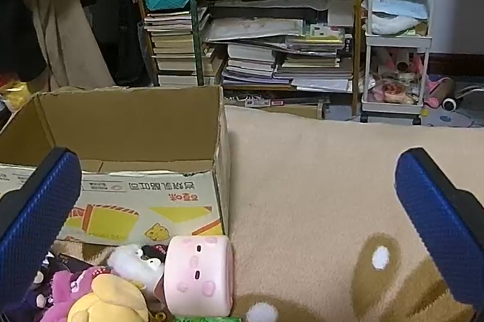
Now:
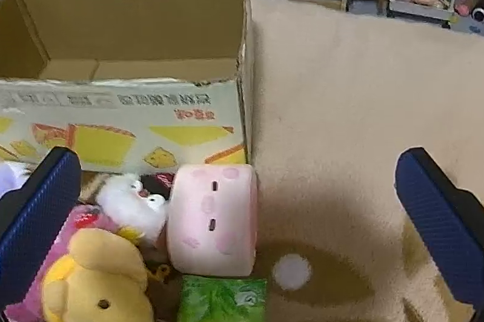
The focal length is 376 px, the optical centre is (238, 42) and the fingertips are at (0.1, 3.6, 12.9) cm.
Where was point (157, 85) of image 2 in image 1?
[156, 175]
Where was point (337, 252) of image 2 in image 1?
[297, 300]
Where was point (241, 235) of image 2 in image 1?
[220, 283]
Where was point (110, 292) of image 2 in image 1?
[121, 320]
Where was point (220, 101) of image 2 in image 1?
[201, 187]
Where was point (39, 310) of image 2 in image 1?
out of view
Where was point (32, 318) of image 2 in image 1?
out of view
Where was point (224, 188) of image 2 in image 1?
[206, 250]
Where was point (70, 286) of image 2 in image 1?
[91, 315]
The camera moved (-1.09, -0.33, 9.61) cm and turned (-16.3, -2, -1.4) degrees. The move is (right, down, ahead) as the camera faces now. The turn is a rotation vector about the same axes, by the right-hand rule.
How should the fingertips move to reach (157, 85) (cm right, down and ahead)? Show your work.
Match in image 1: (156, 175)
Lens distortion: too large to triangulate
Estimated depth ~ 21.6 cm
Right of the camera = (x - centre x) * depth / focal length = (157 - 238) * 21.6 / 376 = -4.7 cm
Down from the camera = (y - centre y) * depth / focal length = (85 - 42) * 21.6 / 376 = 2.5 cm
Offset = (right, down, depth) - fingertips = (-4.7, 2.5, 21.6) - (0.1, 3.6, 12.9) = (-4.8, -1.1, 8.7) cm
Between the fingers? no
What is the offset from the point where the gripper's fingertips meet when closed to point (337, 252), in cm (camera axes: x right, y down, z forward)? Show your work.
Match in image 1: (297, 300)
Lens distortion: too large to triangulate
Estimated depth ~ 23.1 cm
Right of the camera ~ 7.0 cm
Down from the camera ~ 14.9 cm
Offset = (right, down, depth) - fingertips = (7.0, 14.9, 23.1) - (0.1, 3.6, 12.9) = (6.9, 11.3, 10.2) cm
Between the fingers? no
